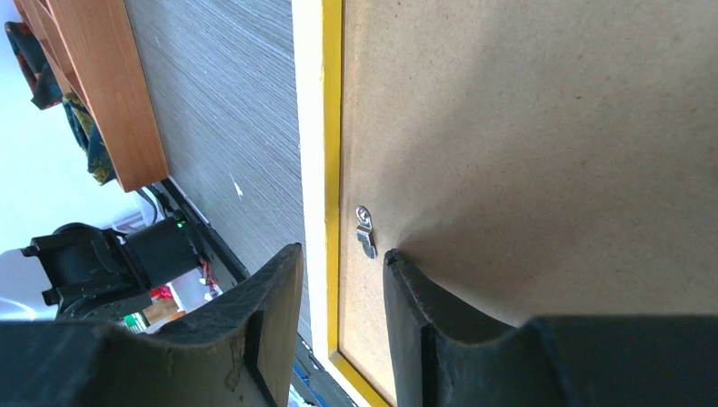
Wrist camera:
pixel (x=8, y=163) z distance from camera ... 52.8cm.
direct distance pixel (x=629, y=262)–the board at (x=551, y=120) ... 3.6cm.
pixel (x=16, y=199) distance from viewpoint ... 56.3cm.
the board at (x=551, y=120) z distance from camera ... 8.8cm.
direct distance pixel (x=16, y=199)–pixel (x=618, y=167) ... 73.9cm.
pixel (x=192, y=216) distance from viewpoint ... 40.3cm.
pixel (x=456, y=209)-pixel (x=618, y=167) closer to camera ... Pixel (x=618, y=167).
